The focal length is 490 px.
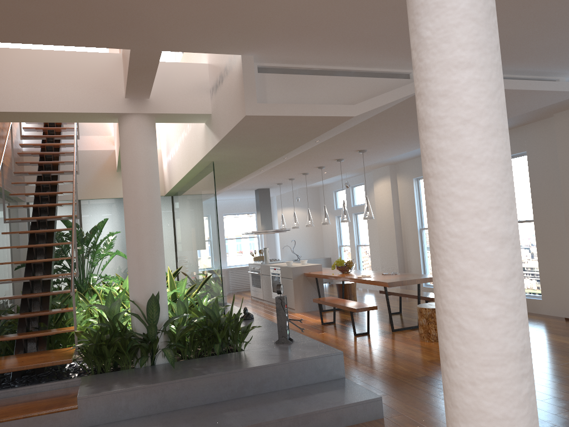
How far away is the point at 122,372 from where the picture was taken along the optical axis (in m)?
4.07

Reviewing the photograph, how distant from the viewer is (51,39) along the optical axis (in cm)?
304

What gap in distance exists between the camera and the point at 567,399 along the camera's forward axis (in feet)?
12.1

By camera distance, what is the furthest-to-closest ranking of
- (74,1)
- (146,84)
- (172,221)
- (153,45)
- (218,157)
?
1. (172,221)
2. (218,157)
3. (146,84)
4. (153,45)
5. (74,1)

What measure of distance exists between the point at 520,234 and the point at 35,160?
7663mm

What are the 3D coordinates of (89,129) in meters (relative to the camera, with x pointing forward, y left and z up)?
(8.45, 3.34, 1.44)

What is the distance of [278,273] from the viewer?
965cm

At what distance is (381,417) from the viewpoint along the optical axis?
361cm

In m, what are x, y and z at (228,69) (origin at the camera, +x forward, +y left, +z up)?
(3.91, 0.44, 1.14)

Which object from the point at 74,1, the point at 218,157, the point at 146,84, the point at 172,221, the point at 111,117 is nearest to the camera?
the point at 74,1

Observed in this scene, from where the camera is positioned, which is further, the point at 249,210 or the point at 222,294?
the point at 249,210

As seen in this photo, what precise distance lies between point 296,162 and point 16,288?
456cm

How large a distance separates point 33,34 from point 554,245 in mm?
6594

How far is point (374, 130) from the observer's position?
569 cm

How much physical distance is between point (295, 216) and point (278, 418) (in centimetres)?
650

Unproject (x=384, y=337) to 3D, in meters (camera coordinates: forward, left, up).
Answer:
(6.33, -1.29, -1.59)

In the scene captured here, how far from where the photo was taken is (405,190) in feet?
32.7

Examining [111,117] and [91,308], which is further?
[91,308]

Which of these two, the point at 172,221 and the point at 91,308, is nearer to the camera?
the point at 91,308

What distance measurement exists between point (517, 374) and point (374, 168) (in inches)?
402

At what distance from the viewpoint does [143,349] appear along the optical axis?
163 inches

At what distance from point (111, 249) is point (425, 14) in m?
8.37

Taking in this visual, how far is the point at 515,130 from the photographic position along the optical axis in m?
7.24
